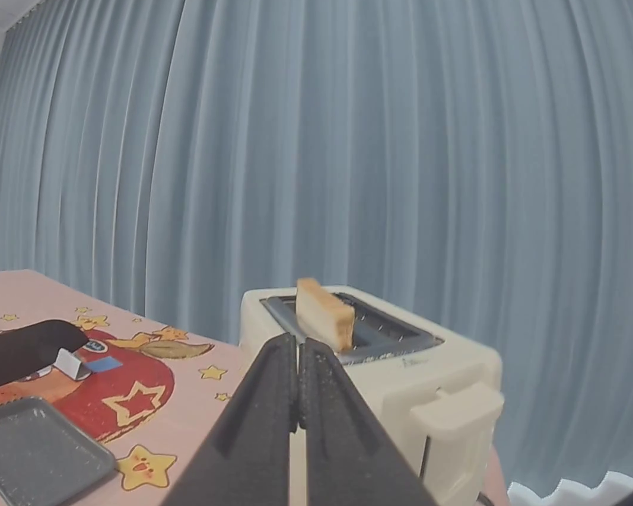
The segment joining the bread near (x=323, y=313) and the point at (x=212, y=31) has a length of 51.6 in.
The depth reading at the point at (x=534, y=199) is 30.9 in.
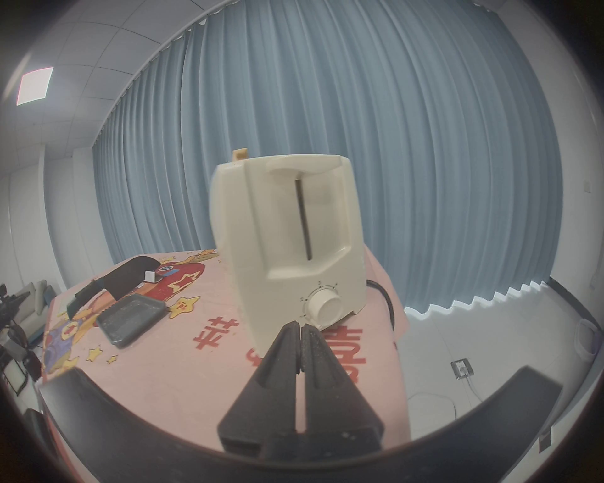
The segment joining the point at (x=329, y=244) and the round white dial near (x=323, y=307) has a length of 2.0 in.
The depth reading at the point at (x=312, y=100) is 28.1 in.
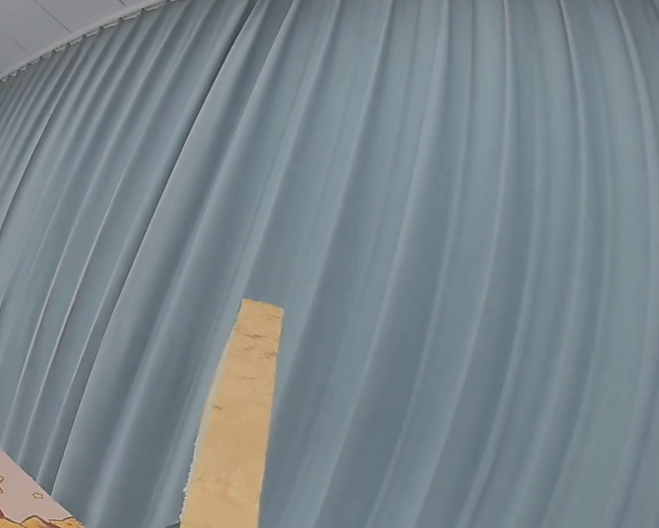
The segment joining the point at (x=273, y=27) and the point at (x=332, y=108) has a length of 23.9 in.
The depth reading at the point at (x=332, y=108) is 48.3 in.
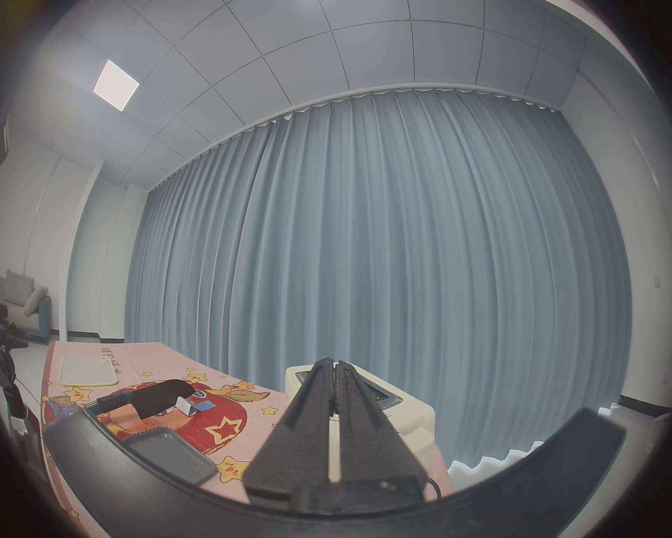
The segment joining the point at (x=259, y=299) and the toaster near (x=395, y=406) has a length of 42.7 in.
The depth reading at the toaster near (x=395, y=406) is 6.5 in.
